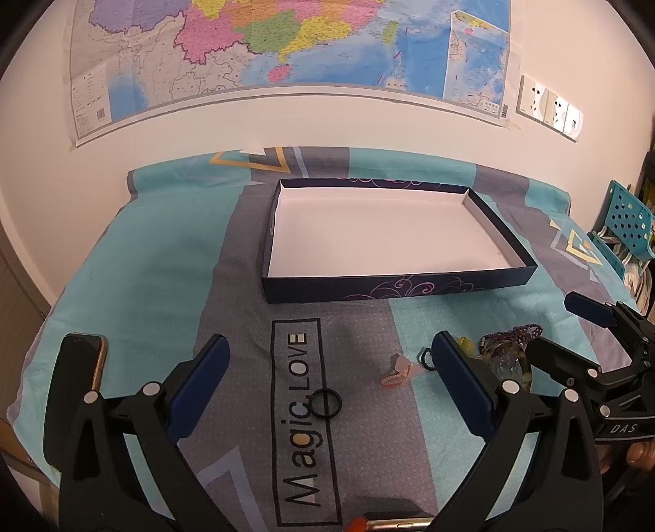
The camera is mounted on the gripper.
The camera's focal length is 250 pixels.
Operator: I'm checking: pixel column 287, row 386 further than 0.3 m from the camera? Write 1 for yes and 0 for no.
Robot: 0
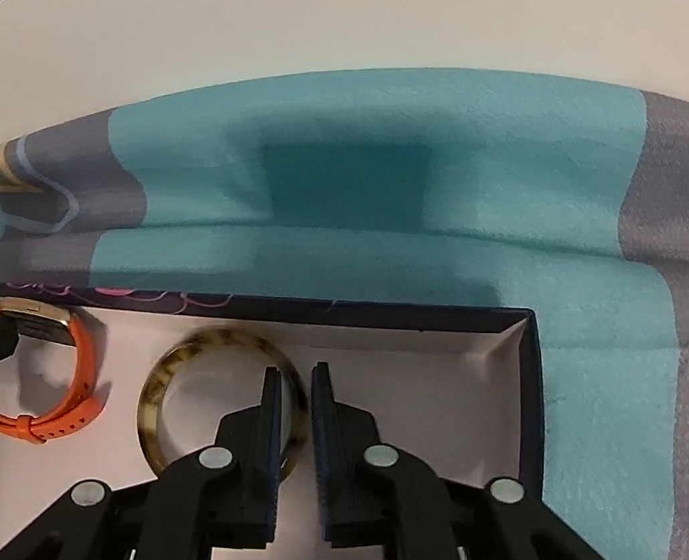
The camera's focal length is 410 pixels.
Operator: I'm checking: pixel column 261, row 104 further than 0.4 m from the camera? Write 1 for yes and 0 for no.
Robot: 0
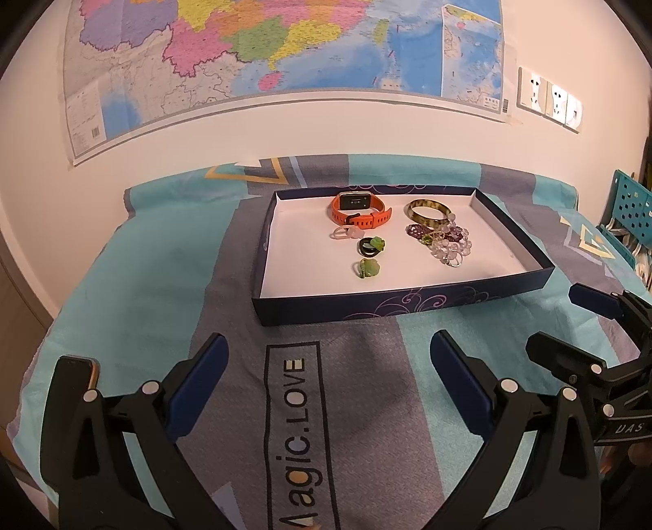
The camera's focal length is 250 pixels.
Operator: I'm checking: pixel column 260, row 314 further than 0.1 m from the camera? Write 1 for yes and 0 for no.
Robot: 1
